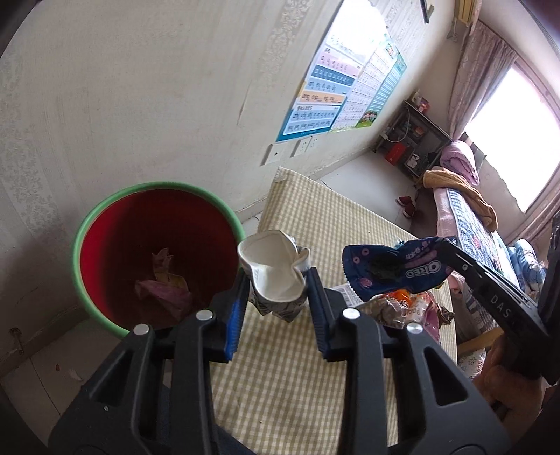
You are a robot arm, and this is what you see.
Query: How far is the spot at (x=97, y=246) from where the picture was taken? Report lengths in m.
Result: 0.237 m
Query: How far is the spot at (x=258, y=48) from where the picture was taken? Report lengths in m.
Result: 0.336 m
Query: How far is the spot at (x=139, y=284) from where the picture was taken? Report lengths in m.
Result: 0.357 m
Query: How far is the spot at (x=423, y=267) from where the picture was taken? Report lengths in m.
Result: 0.175 m
Query: How far is the spot at (x=232, y=204) from where the picture was taken? Report lengths in m.
Result: 0.767 m
